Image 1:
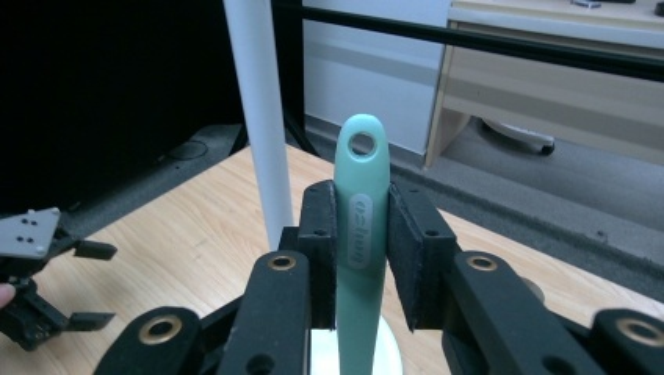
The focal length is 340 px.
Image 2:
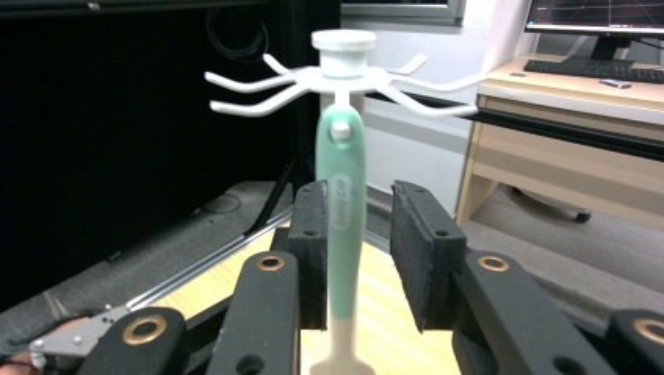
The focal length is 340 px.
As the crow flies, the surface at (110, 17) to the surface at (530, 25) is 163.2 centimeters.
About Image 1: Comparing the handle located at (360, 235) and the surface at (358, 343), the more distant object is the surface at (358, 343).
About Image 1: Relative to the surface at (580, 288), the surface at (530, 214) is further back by 102.1 centimeters.
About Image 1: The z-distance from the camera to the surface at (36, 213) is 32.6 centimeters.
